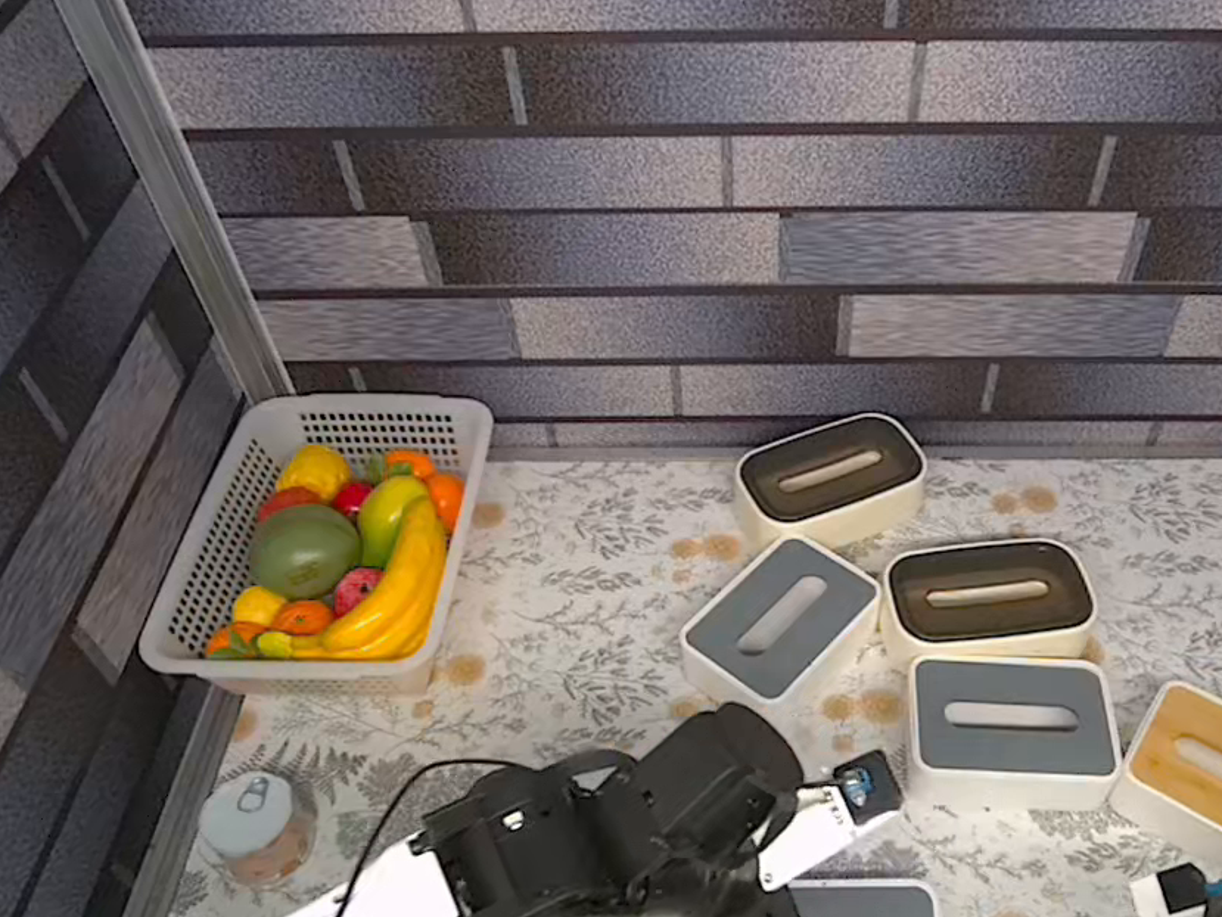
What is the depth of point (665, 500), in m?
1.194
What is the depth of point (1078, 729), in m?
0.959
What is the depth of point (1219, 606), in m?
1.102
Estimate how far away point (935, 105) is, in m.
0.964
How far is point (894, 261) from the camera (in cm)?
108.9
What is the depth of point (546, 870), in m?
0.464
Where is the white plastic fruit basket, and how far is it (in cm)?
(319, 547), 104.1 cm
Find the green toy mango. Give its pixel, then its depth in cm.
(304, 550), 103.0 cm
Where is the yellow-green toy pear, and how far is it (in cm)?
(385, 501), 107.7 cm
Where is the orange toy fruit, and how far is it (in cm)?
(444, 490), 111.7 cm
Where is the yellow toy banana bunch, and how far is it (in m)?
(389, 624), 0.979 m
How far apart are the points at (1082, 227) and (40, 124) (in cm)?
90.9
